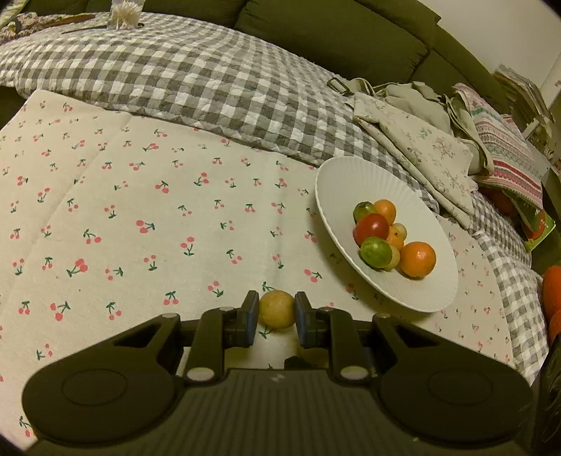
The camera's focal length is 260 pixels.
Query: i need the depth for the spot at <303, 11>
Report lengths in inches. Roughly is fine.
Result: 22
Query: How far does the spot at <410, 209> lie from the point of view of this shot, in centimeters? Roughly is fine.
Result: 33
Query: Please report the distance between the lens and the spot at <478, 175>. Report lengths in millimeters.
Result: 497
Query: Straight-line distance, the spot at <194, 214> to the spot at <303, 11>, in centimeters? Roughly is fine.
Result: 74
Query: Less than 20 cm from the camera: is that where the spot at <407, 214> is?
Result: no
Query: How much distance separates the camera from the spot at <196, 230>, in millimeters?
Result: 211
